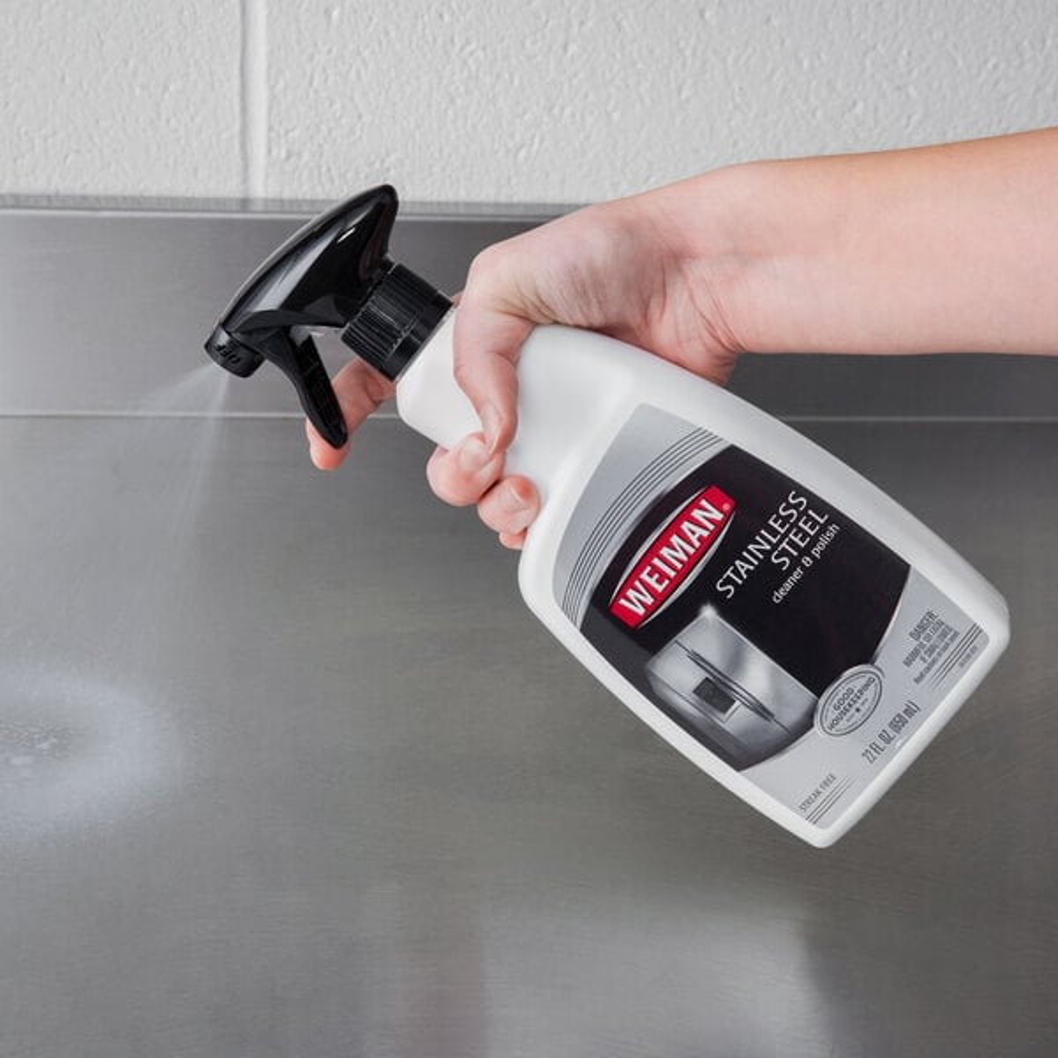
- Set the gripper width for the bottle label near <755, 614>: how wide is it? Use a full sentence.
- In reality, the bottle label near <755, 614> is 84 millimeters wide.
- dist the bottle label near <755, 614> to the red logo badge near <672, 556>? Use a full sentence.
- The straight-line distance between the bottle label near <755, 614> and the red logo badge near <672, 556> is 32 millimeters.
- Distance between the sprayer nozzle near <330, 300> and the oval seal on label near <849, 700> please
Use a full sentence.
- As the crow flies, the sprayer nozzle near <330, 300> to the oval seal on label near <849, 700> is 207 millimeters.
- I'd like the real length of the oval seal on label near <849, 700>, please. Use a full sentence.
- The overall length of the oval seal on label near <849, 700> works out to 27 millimeters.
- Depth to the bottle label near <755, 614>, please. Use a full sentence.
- The camera is separated from the bottle label near <755, 614> by 651 millimeters.
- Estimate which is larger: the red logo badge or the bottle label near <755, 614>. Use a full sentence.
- In actual size, the bigger of the bottle label near <755, 614> and the red logo badge is the bottle label.
